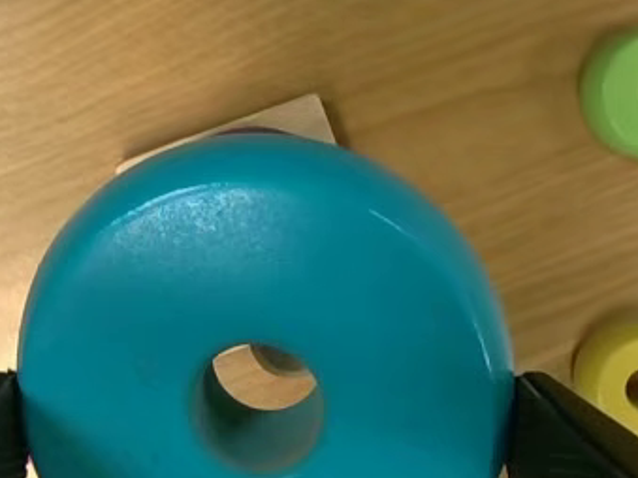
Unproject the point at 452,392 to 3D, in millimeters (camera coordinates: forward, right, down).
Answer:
(84, 14, 17)

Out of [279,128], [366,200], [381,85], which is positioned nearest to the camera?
[366,200]

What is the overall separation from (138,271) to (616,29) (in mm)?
293

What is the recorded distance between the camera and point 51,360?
0.274 ft

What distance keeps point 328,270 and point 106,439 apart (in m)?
0.03

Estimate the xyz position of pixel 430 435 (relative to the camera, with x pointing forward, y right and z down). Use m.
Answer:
(0.085, 0.012, 0.022)

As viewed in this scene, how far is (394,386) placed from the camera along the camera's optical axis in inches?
3.31

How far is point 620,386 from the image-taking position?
31.4 centimetres

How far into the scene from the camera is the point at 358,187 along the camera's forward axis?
0.08 m

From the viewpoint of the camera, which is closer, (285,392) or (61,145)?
(61,145)

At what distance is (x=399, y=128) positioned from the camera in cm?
30.9

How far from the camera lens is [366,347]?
8.3 cm

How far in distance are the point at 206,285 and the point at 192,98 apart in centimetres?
22.5

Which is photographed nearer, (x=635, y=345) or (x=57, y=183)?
(x=57, y=183)

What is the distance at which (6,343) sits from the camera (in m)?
0.29

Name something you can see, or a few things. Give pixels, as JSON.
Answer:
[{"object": "light blue ring", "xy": [127, 362]}, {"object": "peg", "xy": [279, 362]}]

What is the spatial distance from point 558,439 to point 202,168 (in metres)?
0.05

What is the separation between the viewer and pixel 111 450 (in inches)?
3.39
